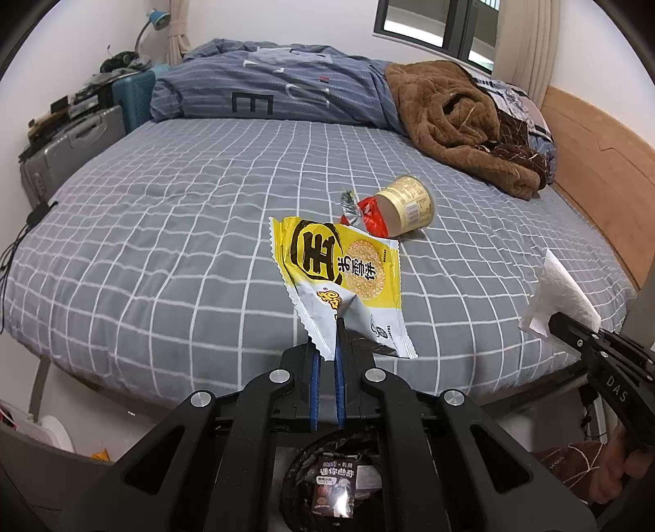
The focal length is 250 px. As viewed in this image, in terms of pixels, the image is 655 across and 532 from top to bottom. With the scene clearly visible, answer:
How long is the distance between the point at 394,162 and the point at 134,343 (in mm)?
658

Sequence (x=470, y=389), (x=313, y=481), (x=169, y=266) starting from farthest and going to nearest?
(x=313, y=481) > (x=169, y=266) > (x=470, y=389)

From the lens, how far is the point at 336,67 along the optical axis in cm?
70.6

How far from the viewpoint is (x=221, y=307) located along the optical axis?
22.7 cm

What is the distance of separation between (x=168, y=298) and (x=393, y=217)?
288 mm

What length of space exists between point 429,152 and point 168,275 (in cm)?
78.7

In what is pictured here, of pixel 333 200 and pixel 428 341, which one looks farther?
pixel 333 200

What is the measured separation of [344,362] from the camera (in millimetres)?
85

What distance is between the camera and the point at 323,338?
9.9 cm

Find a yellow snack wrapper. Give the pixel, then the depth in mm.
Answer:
(344, 278), 148 mm

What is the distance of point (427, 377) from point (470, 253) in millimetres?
228

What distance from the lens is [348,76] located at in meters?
0.714

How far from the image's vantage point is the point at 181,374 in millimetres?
201

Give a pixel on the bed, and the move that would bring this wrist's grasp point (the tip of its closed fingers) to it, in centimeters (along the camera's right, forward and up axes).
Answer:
(163,228), offset (-22.5, 16.6, 9.0)

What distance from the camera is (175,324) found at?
210 mm

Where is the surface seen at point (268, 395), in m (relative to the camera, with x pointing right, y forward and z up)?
(-0.017, 0.066, -0.037)

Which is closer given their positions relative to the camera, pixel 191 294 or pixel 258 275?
pixel 191 294

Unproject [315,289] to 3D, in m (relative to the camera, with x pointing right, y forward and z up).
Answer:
(-0.005, 0.120, -0.010)

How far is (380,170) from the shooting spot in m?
0.535
